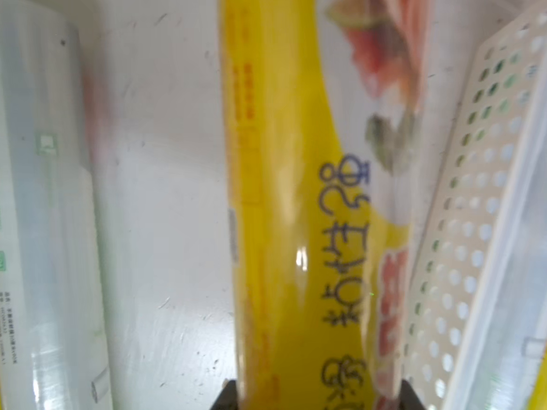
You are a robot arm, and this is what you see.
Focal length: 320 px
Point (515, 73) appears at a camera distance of 0.173 meters.
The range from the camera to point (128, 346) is 0.223 meters.
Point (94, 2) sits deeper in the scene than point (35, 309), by 0.039 meters.
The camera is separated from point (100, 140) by 0.217 meters.
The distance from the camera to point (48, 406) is 0.179 meters.
